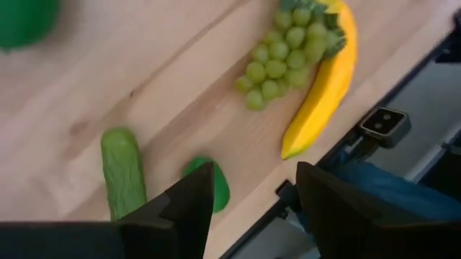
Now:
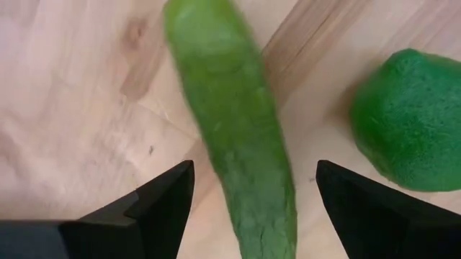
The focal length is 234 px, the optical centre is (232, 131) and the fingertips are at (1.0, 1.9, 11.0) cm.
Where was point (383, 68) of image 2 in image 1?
[194, 162]
